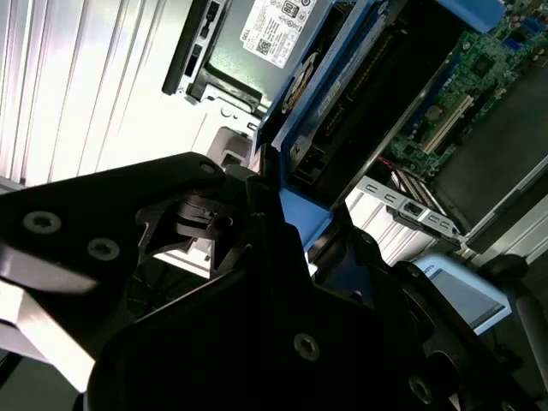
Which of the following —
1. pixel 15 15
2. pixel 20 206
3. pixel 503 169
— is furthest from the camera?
pixel 15 15

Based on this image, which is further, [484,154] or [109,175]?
[484,154]

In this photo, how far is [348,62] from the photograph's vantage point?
0.418ft

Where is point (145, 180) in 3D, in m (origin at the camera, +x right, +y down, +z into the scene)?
(-0.034, -0.006, 0.091)

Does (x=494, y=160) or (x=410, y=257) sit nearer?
(x=494, y=160)

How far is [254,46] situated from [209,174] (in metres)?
0.205

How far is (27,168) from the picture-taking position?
51.7 centimetres

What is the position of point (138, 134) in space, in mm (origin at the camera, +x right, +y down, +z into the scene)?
(-192, -99, 483)

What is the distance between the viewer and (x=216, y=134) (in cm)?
47.8

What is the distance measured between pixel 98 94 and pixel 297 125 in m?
0.404

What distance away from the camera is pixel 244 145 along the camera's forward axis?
1.558ft

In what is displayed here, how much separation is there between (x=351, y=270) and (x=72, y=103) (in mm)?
490

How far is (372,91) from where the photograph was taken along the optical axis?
0.399 ft

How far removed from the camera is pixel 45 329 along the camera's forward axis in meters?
0.065

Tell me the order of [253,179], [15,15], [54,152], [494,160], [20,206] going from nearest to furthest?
1. [20,206]
2. [253,179]
3. [494,160]
4. [15,15]
5. [54,152]

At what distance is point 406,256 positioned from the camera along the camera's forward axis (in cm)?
57.7

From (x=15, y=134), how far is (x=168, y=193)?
0.536 m

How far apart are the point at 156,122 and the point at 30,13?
0.187m

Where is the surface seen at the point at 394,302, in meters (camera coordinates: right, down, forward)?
(0.033, 0.027, 0.092)

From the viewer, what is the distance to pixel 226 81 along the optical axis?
28.9 centimetres

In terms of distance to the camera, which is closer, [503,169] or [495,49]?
[503,169]

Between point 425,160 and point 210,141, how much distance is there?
0.305 metres

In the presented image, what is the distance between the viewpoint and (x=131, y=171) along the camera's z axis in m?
0.091
